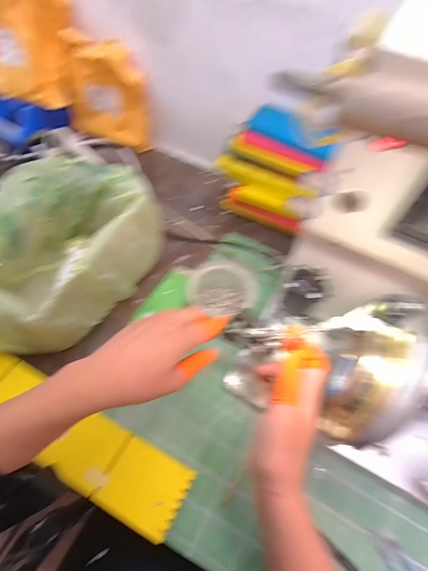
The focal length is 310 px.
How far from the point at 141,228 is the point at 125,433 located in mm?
287

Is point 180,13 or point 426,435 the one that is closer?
point 426,435

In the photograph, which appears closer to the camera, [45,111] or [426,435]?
[426,435]

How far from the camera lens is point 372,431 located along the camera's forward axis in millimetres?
375

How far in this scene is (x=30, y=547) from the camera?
338 mm

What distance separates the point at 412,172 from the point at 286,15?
1.281 ft

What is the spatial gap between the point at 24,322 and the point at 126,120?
480 millimetres

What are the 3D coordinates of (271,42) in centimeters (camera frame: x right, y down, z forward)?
(8.4, -36.2, 53.8)

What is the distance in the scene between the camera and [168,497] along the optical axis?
332 millimetres

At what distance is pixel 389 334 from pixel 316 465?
184 millimetres

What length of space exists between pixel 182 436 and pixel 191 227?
14.38 inches

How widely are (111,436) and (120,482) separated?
0.054m

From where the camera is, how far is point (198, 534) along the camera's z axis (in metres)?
0.327

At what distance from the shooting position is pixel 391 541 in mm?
334

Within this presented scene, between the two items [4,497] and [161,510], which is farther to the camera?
[161,510]

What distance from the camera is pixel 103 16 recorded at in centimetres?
59.9

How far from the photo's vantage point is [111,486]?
334 millimetres

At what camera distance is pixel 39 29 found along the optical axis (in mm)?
633

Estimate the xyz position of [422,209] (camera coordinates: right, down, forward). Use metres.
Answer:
(0.162, -0.056, 0.266)

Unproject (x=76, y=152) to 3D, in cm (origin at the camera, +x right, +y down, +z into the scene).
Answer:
(-27.7, -25.8, 64.5)

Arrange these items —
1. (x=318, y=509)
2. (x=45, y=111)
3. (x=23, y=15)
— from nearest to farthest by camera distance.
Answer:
(x=318, y=509) < (x=23, y=15) < (x=45, y=111)

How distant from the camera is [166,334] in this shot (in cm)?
29.3

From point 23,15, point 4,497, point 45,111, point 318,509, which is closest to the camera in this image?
point 4,497
